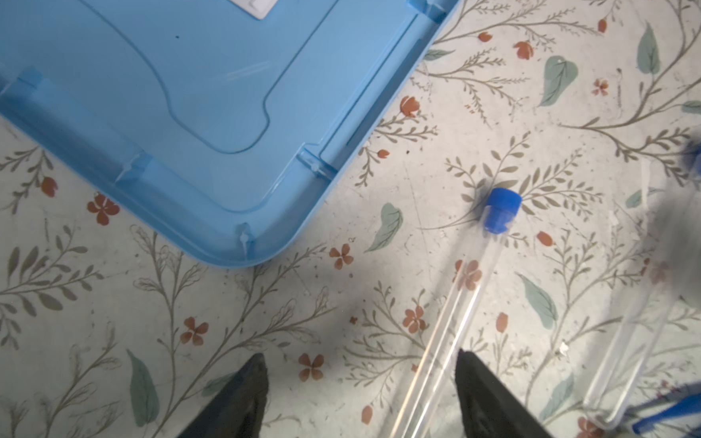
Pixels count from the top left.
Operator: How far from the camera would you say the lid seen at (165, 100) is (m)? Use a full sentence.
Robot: In this image, the depth of the lid seen at (165, 100) is roughly 0.148 m.
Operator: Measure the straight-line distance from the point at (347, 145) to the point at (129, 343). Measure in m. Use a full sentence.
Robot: The estimated distance from the point at (129, 343) to the point at (347, 145) is 0.146 m.
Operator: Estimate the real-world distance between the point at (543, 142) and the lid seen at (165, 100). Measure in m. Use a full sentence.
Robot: A straight line from the point at (543, 142) to the lid seen at (165, 100) would be 0.211 m long.
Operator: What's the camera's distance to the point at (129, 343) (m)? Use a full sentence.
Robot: The point at (129, 343) sits 0.142 m from the camera.
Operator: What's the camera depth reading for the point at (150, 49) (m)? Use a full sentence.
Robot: The picture puts the point at (150, 49) at a depth of 0.150 m.
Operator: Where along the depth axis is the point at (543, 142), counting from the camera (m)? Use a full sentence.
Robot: From the lens, the point at (543, 142) is about 0.149 m away.
